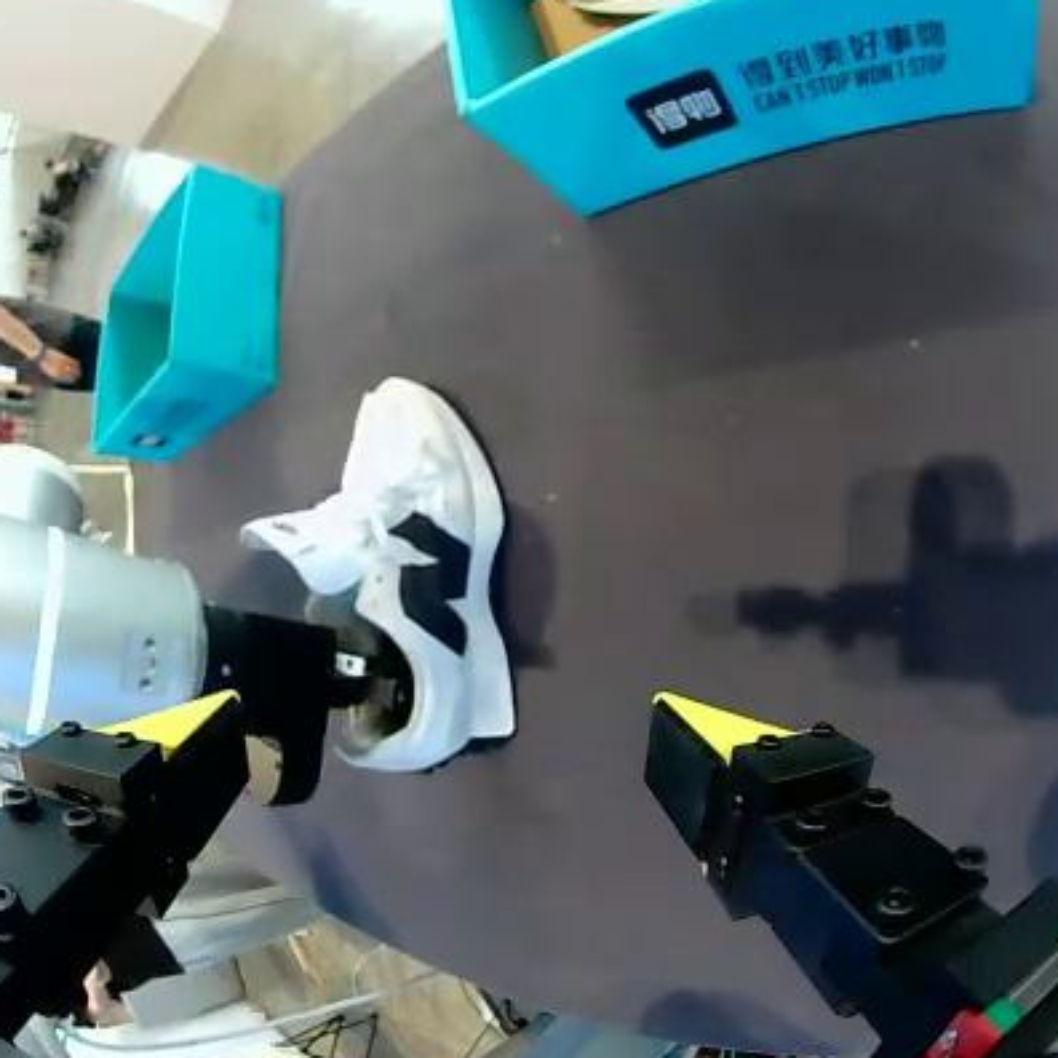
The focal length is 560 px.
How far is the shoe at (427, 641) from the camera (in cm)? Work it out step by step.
Real span ≈ 21.8 cm
Edge pixels: (348, 463), (471, 738)
Span in pixels = √((471 - 348)² + (738 - 463)²) = 301 px
Distance from the camera = focal length × real span / span in pixels = 560 × 21.8 / 301 = 40.6 cm
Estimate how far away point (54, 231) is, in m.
5.47
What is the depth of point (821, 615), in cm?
25.8
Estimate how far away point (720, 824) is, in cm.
7.5
